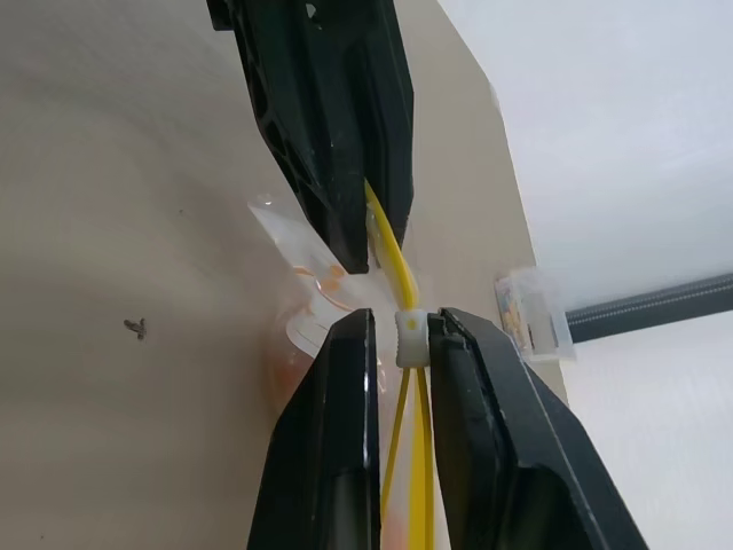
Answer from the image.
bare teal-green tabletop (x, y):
Not in view.
